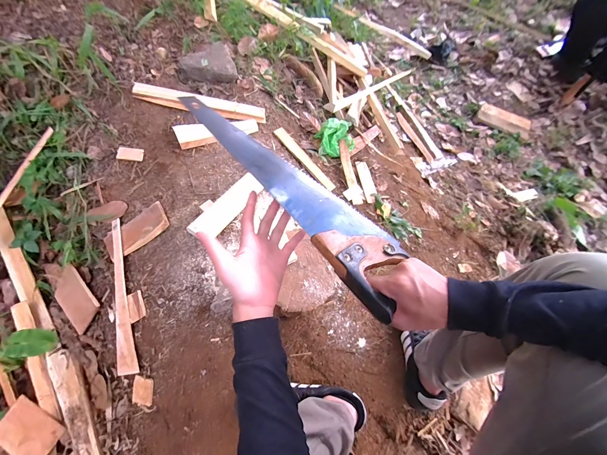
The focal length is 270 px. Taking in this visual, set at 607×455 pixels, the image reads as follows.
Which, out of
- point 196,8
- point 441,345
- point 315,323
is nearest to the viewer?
point 441,345

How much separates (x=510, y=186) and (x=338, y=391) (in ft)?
4.617

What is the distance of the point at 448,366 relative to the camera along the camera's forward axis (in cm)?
55.5

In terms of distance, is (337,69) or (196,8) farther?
(337,69)

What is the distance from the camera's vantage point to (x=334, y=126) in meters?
1.054

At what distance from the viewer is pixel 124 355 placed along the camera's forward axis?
2.134 ft

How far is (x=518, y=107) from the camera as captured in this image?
185.2 cm

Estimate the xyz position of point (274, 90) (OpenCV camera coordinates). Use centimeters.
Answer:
(-11.4, -54.4, 106.0)

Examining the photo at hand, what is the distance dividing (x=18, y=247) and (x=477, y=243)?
5.153 ft

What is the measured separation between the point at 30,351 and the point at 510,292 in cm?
107.2

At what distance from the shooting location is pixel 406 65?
189.0 centimetres

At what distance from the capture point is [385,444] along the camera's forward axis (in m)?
0.605

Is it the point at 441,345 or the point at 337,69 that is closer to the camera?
the point at 441,345

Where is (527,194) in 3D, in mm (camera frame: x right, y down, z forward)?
(1139, -170, 1359)

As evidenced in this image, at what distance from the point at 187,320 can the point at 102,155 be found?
1.861 ft

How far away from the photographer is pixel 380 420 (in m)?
0.629

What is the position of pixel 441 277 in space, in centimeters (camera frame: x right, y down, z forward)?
(17.5, 6.4, 33.9)

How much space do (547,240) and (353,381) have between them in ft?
3.283

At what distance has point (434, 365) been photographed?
0.577 m

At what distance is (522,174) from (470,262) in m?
0.824

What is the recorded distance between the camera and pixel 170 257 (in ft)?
2.344

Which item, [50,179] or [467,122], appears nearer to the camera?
[50,179]

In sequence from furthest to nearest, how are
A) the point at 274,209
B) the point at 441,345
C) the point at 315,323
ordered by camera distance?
the point at 315,323 → the point at 441,345 → the point at 274,209
